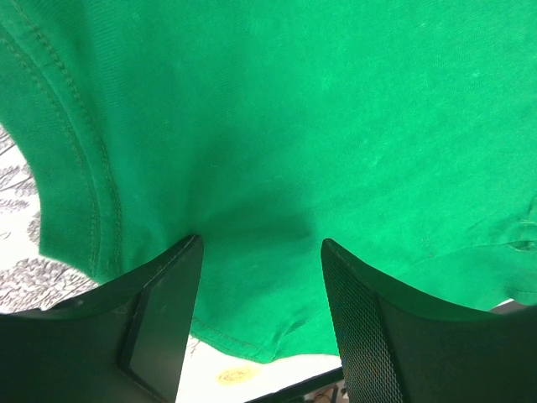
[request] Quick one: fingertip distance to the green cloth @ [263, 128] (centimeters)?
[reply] About 5.4 cm.
